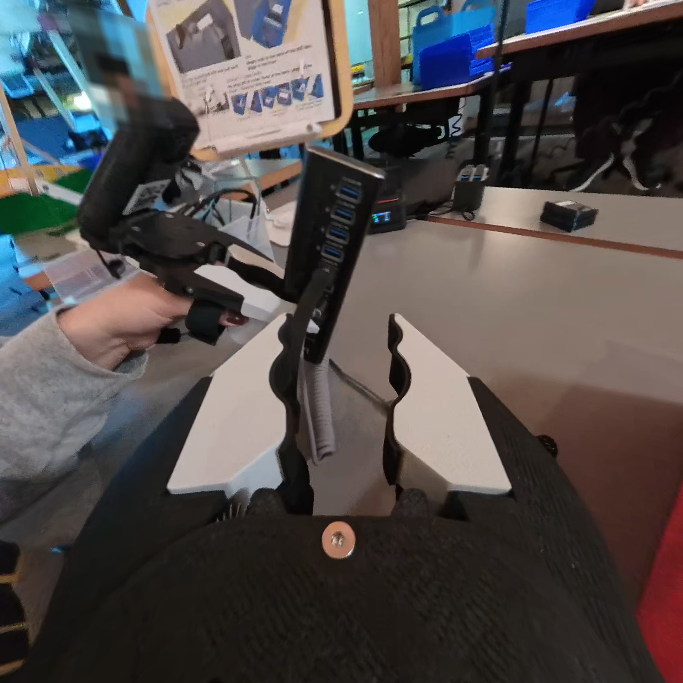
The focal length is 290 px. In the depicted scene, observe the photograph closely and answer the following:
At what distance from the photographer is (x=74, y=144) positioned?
3.405 m

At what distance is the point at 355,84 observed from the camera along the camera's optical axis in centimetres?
326.5

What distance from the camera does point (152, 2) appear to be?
46.5 cm

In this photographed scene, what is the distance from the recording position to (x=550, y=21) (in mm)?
1278

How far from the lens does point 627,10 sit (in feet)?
3.334

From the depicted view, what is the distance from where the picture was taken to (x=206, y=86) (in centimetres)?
50.7

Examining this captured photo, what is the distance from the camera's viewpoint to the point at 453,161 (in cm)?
55.6

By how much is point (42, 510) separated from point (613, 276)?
0.627 meters

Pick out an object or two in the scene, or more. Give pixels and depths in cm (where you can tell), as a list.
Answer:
- grey coiled cable (319,414)
- small black box (569,216): 40.6 cm
- lit display (384,218): 50.4 cm
- grey table (517,314): 31.8 cm
- black cable (310,295)
- poster board (258,66): 47.8 cm

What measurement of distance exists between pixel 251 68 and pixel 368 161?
1.080 ft

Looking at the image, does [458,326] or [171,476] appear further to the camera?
[458,326]

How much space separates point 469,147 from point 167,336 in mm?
3694

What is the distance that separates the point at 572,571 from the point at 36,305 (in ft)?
11.633

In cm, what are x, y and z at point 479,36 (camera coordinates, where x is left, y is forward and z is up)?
(-67.0, 139.3, 148.5)

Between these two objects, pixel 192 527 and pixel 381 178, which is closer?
pixel 192 527

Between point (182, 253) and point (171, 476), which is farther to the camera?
point (182, 253)

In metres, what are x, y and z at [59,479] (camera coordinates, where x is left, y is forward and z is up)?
(0.269, 0.273, -0.132)

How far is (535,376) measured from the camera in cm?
25.9
